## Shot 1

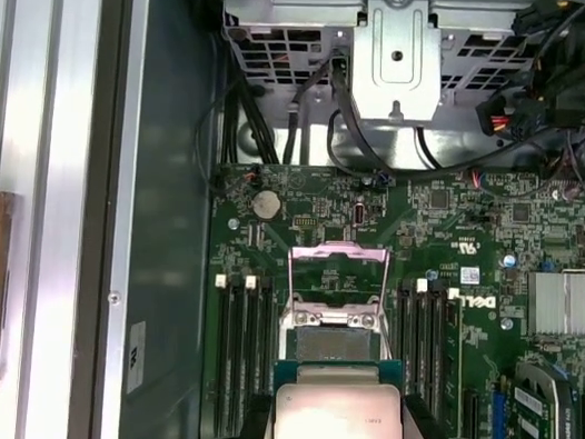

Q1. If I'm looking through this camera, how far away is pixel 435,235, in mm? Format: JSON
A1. {"answer_mm": 308}

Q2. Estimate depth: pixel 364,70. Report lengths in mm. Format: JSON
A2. {"answer_mm": 238}

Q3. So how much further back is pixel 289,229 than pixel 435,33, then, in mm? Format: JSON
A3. {"answer_mm": 78}

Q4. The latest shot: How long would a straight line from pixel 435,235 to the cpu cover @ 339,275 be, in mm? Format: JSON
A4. {"answer_mm": 74}

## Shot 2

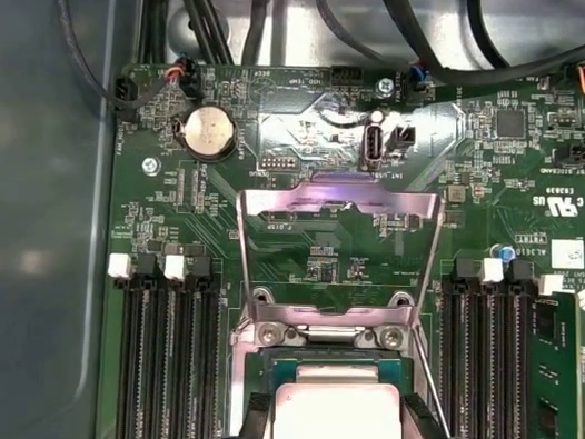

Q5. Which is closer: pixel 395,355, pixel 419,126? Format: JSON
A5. {"answer": "pixel 395,355"}

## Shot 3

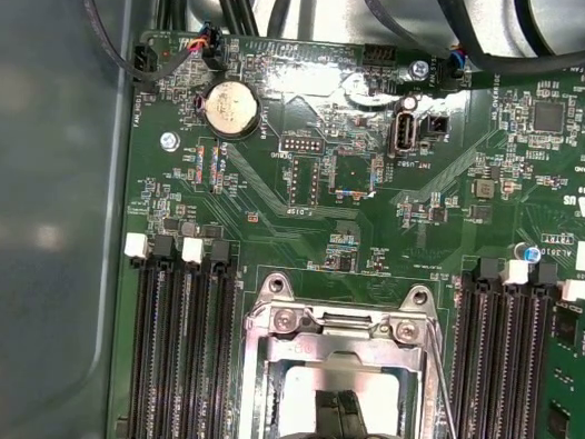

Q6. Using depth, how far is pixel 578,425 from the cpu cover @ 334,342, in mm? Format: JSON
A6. {"answer_mm": 85}

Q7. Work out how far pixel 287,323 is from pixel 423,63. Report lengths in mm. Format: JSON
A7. {"answer_mm": 112}

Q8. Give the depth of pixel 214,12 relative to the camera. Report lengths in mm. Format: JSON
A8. {"answer_mm": 190}

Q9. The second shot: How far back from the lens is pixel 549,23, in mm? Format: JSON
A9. {"answer_mm": 193}

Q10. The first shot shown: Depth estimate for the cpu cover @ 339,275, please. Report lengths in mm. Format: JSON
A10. {"answer_mm": 310}

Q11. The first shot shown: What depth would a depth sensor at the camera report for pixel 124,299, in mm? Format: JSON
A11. {"answer_mm": 168}

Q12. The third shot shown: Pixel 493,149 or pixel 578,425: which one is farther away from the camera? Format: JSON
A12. {"answer": "pixel 493,149"}

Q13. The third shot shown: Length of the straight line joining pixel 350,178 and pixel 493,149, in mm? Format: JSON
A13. {"answer_mm": 57}

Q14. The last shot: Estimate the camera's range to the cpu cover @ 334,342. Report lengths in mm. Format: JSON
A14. {"answer_mm": 164}

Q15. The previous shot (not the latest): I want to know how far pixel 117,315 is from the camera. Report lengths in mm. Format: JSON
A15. {"answer_mm": 174}

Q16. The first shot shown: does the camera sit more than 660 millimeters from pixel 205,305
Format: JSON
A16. {"answer": false}

